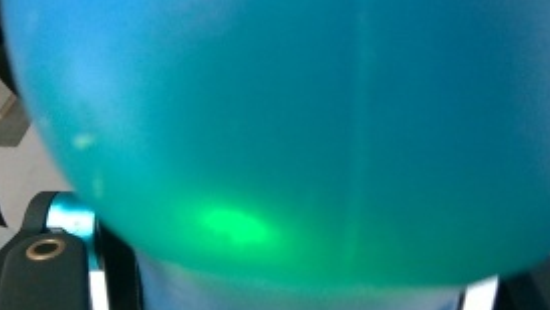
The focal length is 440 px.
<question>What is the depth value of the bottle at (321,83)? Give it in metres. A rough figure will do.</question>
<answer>0.05 metres</answer>
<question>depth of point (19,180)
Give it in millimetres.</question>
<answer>1259 millimetres</answer>
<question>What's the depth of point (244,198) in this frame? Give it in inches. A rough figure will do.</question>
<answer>2 inches</answer>
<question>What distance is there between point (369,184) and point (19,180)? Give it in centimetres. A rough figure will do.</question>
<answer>145 centimetres</answer>
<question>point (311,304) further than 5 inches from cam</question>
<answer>no</answer>
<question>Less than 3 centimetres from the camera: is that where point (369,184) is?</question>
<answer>no</answer>
